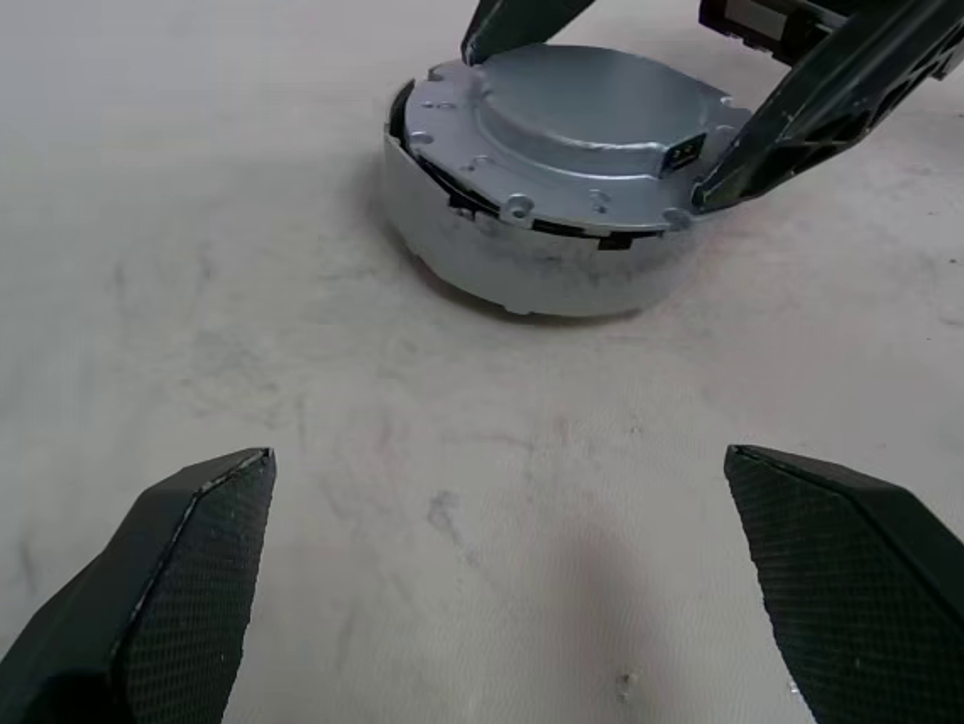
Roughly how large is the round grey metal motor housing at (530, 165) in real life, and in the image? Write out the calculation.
Actual span ≈ 8.6 cm
Endpoints: (392, 109), (696, 232)
Span in the image = √((696 − 392)² + (232 − 109)²) = 328 px
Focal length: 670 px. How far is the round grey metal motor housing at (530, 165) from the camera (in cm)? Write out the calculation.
Distance = focal length × actual span ÷ span in the image = 670 × 8.6 ÷ 328 = 17.6 cm
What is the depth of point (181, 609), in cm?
6.7
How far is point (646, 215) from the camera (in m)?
0.152
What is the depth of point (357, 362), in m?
0.166
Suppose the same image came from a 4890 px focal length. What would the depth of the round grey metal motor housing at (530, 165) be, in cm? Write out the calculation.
Distance = focal length × actual span ÷ span in the image = 4890 × 8.6 ÷ 328 = 128.2 cm
